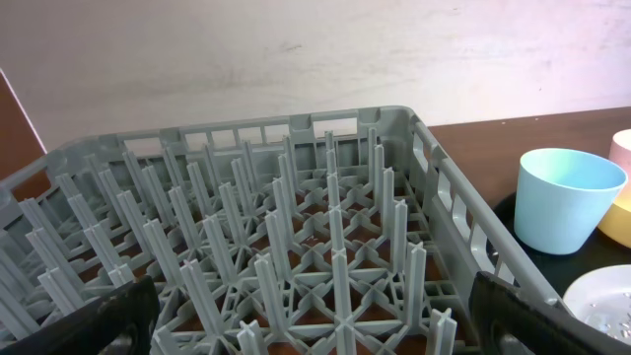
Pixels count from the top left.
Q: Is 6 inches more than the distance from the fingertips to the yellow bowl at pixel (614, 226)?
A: No
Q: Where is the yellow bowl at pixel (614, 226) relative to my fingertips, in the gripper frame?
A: Right 11.2 inches / down 4.0 inches / forward 7.2 inches
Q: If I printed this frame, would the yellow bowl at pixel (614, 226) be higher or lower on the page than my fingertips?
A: Higher
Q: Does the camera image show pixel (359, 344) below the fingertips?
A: Yes
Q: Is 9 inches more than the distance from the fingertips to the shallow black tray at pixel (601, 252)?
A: No
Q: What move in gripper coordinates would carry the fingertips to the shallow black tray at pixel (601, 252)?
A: Right 10.9 inches / down 5.0 inches / forward 6.8 inches
